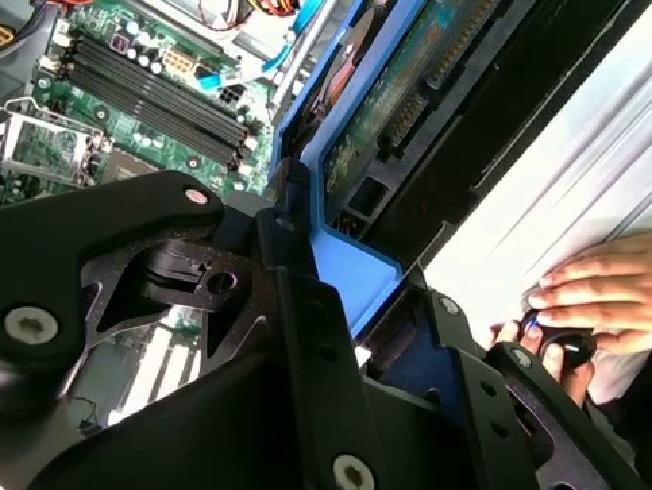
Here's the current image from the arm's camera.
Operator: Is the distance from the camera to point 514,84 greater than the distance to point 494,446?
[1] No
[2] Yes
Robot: 2
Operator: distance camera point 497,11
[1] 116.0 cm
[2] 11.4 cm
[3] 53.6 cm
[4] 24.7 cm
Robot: 2
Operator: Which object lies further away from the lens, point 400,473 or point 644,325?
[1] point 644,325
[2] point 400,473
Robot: 1
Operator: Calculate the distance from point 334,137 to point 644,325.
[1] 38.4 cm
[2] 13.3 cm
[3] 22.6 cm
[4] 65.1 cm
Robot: 1
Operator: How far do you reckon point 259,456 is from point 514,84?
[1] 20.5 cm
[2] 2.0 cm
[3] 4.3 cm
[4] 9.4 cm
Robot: 4
